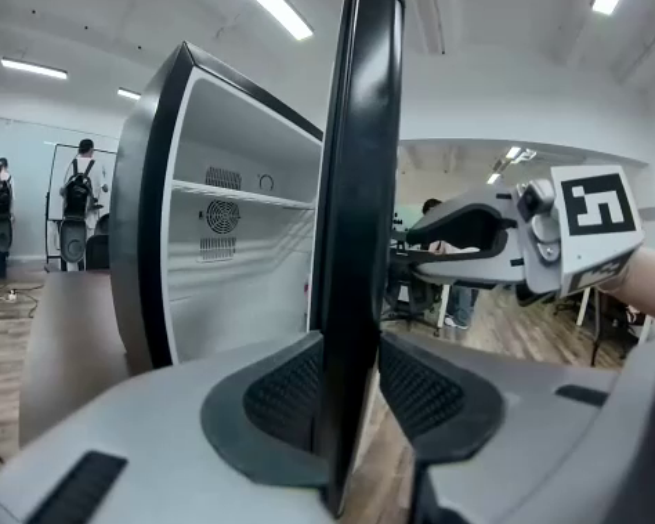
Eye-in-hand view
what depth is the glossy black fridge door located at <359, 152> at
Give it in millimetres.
90 millimetres

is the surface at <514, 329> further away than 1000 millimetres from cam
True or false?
true

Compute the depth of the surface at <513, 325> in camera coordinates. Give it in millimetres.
2293 millimetres

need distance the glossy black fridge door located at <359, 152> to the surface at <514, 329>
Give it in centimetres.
342.3 centimetres

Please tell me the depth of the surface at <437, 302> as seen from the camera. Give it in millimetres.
2069 millimetres

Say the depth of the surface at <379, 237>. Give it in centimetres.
9.8 centimetres

